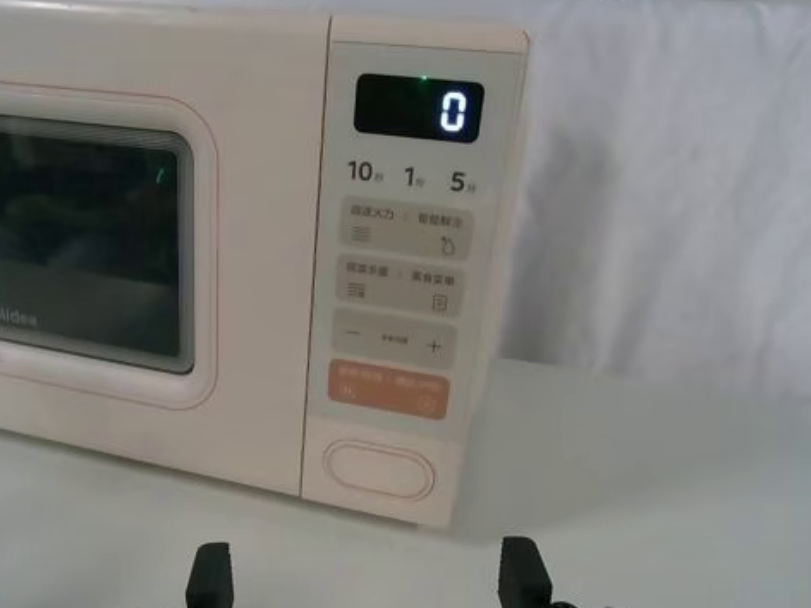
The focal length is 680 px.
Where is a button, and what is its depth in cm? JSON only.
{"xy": [380, 469], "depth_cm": 34.3}
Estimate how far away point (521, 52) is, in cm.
26.3
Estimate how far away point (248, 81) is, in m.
0.29
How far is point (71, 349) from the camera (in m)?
0.38
